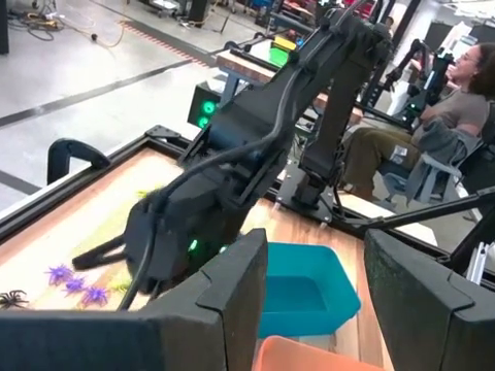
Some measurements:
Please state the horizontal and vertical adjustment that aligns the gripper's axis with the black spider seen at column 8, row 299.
left by 12.9 in and down by 7.5 in
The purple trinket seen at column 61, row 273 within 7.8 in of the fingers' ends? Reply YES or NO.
NO
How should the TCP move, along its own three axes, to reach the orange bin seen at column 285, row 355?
left by 0.6 in, down by 10.1 in and forward by 7.8 in
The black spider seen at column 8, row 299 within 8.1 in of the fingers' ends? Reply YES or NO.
NO
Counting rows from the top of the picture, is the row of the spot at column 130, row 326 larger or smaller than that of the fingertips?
larger
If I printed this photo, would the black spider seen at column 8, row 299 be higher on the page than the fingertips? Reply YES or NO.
NO
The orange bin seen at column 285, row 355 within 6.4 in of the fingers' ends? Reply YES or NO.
NO
